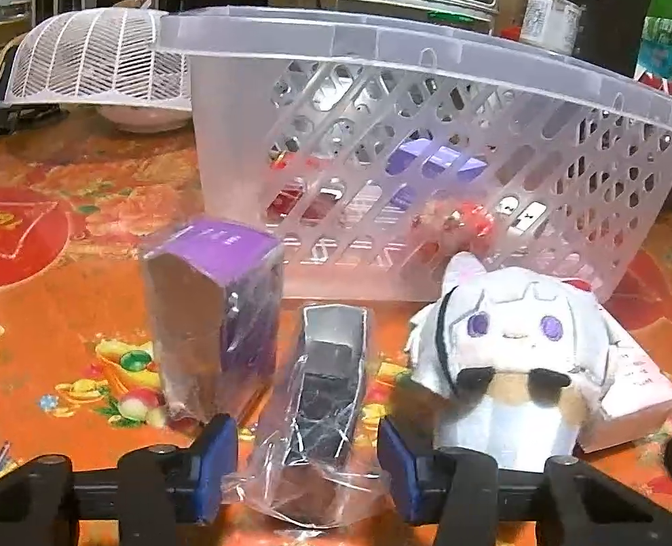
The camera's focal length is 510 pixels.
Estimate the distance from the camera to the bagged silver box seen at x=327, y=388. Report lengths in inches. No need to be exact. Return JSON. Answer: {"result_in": 6}
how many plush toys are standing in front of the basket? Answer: just one
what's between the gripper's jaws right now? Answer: a small item in clear plastic wrap
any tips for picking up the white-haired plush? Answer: squeeze it gently around the body, since it's soft and could get squashed.
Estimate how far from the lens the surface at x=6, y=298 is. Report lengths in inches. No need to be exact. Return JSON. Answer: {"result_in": 9}
